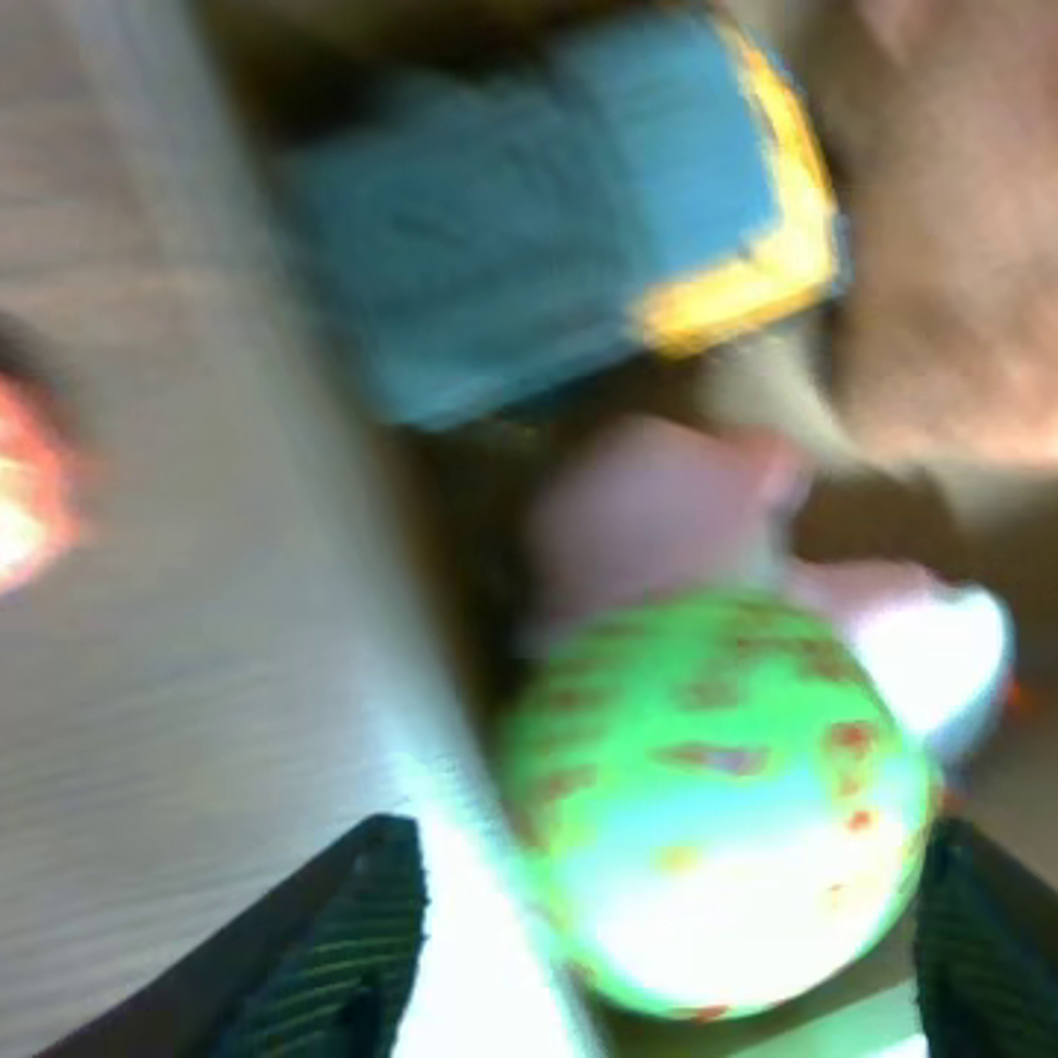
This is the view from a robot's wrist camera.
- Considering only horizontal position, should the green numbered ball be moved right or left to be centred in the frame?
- left
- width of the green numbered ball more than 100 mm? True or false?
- false
